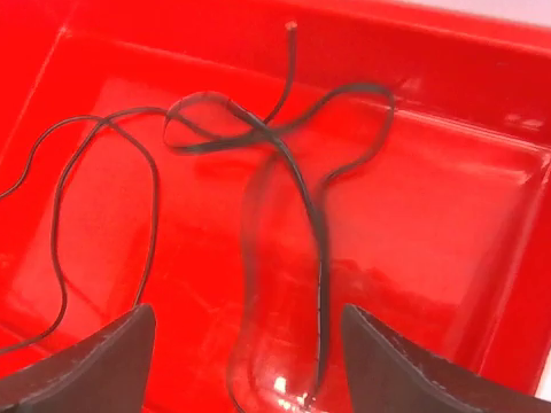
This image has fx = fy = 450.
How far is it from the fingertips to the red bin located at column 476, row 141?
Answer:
221 millimetres
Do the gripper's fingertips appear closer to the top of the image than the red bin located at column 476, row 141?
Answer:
no
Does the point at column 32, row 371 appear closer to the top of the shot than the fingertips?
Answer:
no
